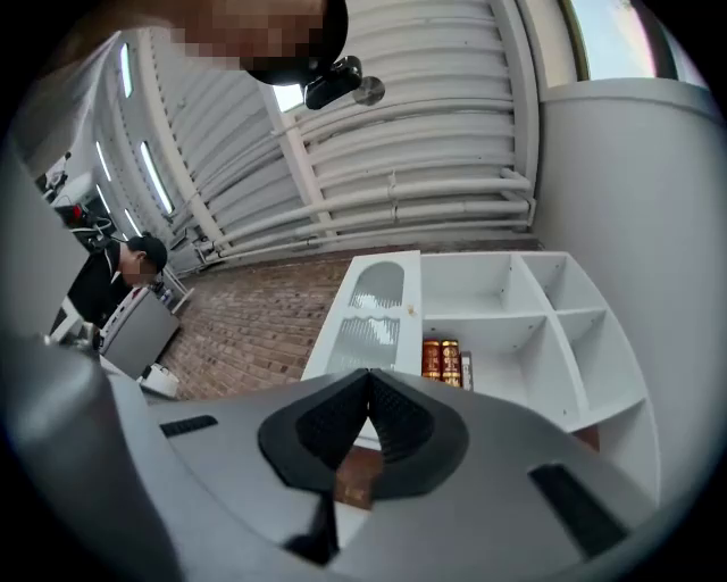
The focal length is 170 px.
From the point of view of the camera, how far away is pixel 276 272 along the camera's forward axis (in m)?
1.63

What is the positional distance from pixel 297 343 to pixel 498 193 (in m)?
1.83

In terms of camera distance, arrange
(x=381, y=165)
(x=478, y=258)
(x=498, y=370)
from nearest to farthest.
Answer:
(x=498, y=370)
(x=478, y=258)
(x=381, y=165)

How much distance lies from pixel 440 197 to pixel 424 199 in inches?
5.19

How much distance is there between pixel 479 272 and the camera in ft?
2.15

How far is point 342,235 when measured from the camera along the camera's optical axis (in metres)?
1.44

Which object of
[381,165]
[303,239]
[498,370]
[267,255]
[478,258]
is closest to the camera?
[498,370]

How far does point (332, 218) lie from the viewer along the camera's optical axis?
173.5cm

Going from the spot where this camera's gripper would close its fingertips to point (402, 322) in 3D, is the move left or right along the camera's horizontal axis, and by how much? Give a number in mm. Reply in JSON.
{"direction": "right", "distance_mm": 103}

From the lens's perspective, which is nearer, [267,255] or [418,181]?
[418,181]

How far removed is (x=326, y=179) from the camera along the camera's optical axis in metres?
1.49

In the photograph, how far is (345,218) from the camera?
132.8 centimetres

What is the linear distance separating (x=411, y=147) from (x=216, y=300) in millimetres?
2490

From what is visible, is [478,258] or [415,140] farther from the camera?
[415,140]

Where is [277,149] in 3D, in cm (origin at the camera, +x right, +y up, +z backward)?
(-91.4, 137.5, -134.3)

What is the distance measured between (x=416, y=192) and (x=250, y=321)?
1.52m

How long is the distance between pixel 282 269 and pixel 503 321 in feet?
5.78

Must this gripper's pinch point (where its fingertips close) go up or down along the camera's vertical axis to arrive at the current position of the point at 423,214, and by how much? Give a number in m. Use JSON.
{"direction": "up", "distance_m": 0.555}

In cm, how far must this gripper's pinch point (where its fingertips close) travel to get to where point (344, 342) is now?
38.4

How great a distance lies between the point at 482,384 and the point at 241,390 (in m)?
1.14

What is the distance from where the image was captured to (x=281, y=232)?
1.60 metres

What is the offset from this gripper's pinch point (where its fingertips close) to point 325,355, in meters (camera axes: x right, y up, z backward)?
(-0.111, -0.138, -0.339)

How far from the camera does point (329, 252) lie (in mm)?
1614

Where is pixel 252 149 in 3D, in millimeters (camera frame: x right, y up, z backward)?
(-1246, 1470, -1349)

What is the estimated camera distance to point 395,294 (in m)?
0.56

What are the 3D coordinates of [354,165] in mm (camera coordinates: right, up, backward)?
(-120, 1082, -1359)

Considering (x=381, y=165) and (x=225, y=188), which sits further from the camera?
(x=225, y=188)
